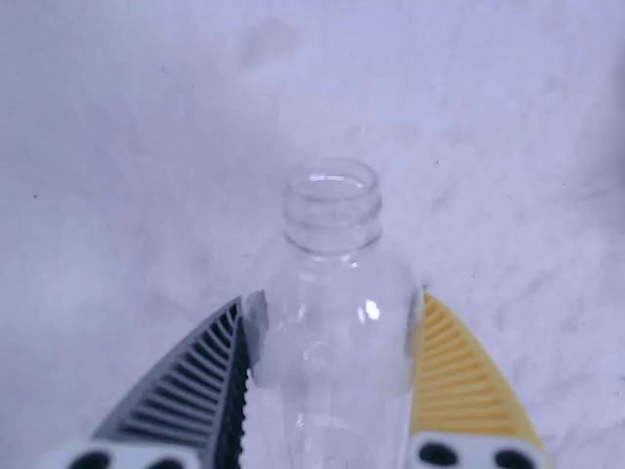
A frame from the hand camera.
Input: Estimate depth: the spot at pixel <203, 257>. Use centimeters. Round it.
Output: The depth is 16 centimeters.
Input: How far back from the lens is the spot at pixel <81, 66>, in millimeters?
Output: The spot at pixel <81, 66> sits about 155 millimeters away.
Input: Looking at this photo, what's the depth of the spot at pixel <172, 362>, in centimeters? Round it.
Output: Roughly 10 centimeters.
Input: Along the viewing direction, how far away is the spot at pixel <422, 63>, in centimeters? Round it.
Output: Looks like 16 centimeters.
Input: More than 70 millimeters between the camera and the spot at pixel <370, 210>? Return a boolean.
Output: true
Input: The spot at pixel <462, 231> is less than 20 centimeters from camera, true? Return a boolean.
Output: true
